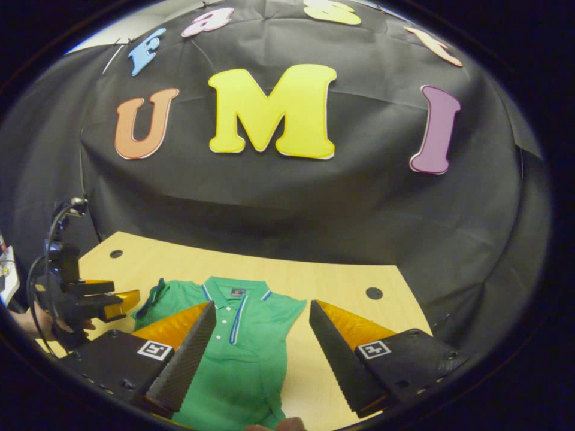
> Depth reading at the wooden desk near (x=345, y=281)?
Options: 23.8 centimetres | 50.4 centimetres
50.4 centimetres
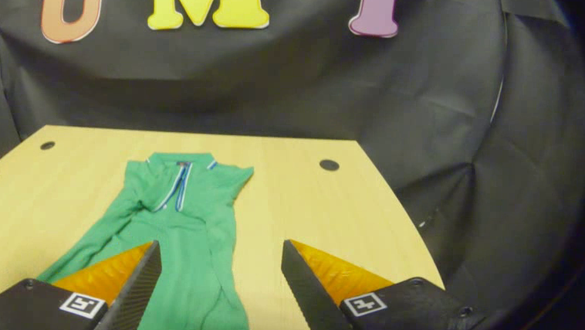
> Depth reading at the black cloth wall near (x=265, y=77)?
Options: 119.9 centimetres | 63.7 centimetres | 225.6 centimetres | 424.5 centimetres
63.7 centimetres
